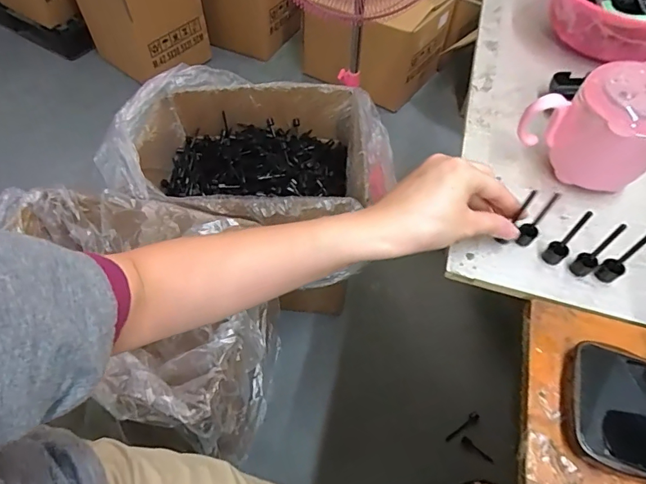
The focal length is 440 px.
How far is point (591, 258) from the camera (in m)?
0.330
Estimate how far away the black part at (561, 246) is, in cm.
34.2
